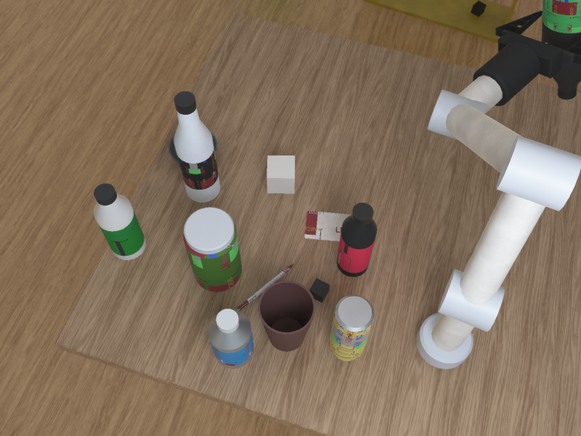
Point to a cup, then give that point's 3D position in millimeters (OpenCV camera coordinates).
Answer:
[286,314], at (-6, 148, 948)

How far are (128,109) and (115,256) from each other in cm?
129.7

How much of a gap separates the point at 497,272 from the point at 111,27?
2.090 m

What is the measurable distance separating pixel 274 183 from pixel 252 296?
0.201 m

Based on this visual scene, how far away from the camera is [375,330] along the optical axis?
952 mm

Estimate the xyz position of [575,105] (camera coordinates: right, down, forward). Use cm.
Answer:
(54.7, -21.5, 118.4)

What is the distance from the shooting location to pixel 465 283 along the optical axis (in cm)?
75.7

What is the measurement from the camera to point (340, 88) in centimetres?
120.4

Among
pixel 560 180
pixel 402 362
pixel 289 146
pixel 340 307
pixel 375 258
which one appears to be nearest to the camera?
pixel 560 180

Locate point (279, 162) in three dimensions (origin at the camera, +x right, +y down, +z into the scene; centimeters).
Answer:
(-1.9, -9.5, 105.5)

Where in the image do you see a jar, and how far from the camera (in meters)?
(213, 248), 0.862 meters

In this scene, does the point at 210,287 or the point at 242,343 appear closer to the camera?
the point at 242,343

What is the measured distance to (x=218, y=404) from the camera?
5.481 ft

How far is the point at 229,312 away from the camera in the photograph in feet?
2.734

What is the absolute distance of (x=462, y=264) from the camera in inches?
39.77

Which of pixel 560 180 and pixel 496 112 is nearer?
pixel 560 180

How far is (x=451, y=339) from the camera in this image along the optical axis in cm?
85.9

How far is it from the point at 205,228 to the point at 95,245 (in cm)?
114.8

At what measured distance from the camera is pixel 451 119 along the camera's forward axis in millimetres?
835
